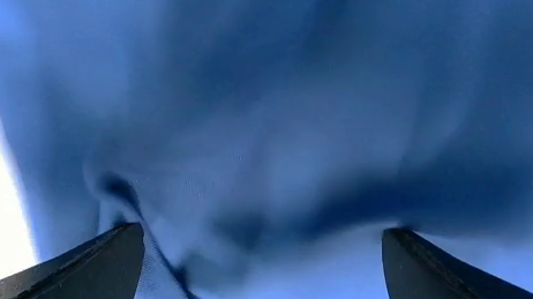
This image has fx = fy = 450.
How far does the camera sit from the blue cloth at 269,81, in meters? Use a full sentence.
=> The blue cloth lies at roughly 0.140 meters from the camera.
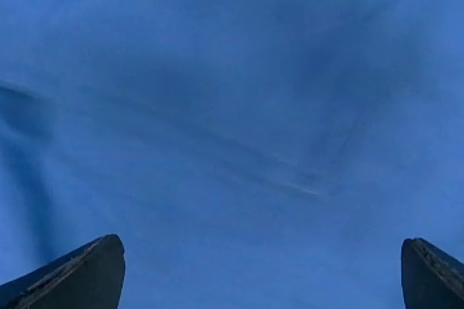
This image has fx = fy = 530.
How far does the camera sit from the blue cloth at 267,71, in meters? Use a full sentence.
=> The blue cloth at 267,71 lies at roughly 0.204 meters from the camera.
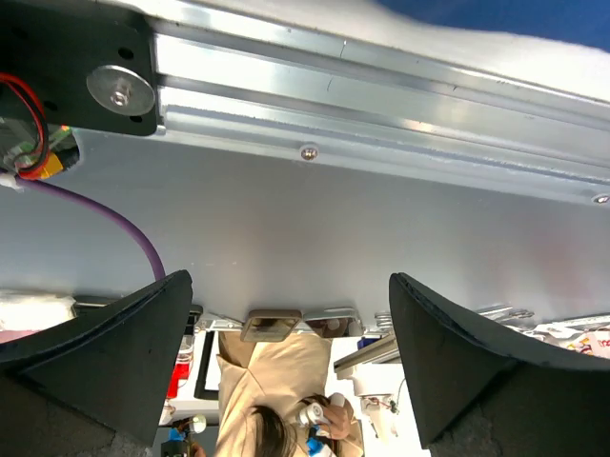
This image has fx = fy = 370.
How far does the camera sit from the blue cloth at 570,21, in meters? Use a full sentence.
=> The blue cloth at 570,21 lies at roughly 0.165 meters from the camera.
